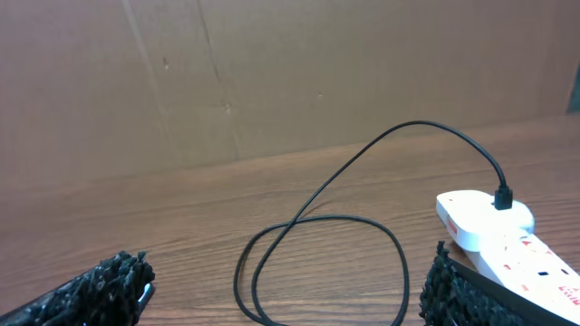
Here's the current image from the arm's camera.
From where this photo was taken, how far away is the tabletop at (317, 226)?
It's about 40.3 cm away.
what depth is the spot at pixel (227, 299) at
Depth: 32.0 cm.
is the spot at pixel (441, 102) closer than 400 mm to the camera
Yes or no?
no
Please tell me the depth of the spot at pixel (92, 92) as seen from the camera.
Somewhere near 61.5 cm.
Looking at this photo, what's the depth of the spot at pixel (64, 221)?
Roughly 54.9 cm.
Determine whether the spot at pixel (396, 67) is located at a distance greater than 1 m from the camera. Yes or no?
no
